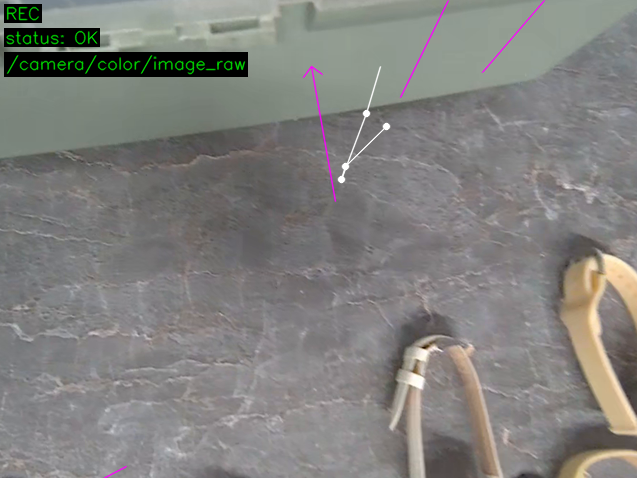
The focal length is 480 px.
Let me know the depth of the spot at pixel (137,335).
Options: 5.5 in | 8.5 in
8.5 in
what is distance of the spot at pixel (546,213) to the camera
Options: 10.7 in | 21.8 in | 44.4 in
10.7 in
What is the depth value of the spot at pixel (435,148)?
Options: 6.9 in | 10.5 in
10.5 in
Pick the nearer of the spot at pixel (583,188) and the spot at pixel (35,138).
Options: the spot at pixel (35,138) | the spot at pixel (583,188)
the spot at pixel (35,138)
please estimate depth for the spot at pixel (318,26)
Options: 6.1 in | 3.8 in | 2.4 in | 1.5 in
6.1 in
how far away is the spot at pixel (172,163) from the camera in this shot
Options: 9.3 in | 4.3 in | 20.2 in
9.3 in
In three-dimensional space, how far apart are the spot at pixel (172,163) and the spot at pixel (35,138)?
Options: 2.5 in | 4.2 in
2.5 in
